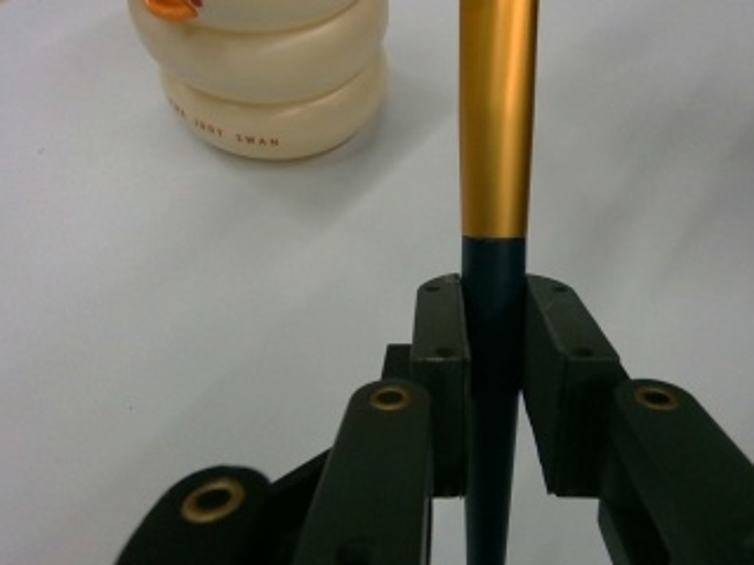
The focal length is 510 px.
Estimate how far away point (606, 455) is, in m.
0.071
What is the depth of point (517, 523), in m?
0.173
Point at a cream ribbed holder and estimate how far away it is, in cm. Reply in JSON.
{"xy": [262, 81], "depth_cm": 19.3}
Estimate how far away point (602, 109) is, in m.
0.282
